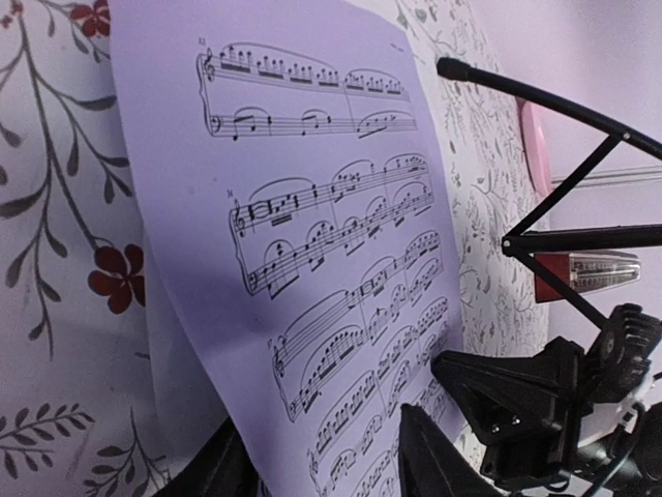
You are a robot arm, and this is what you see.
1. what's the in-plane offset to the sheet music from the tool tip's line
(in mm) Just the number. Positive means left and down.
[19, -74]
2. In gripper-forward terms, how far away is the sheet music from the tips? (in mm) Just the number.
65
